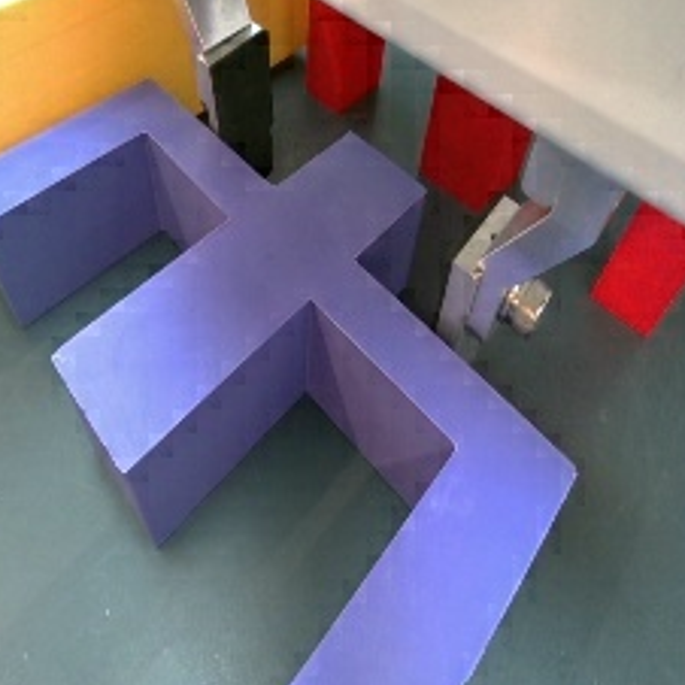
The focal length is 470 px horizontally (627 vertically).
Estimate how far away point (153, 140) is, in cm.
14.4
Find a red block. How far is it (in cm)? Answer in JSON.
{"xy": [344, 59], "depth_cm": 19.5}
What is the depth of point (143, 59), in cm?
16.7
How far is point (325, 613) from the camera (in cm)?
11.1
